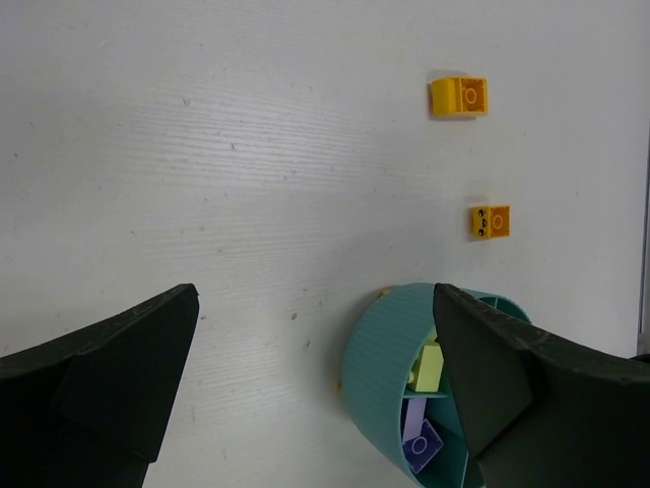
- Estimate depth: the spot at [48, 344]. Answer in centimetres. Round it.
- around 9 centimetres
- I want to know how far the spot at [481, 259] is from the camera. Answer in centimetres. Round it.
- around 41 centimetres
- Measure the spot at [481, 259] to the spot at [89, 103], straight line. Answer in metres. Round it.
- around 0.37 metres
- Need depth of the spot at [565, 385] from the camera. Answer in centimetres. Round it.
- around 7 centimetres
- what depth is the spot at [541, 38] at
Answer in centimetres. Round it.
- around 43 centimetres
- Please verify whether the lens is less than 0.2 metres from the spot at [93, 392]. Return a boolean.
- true
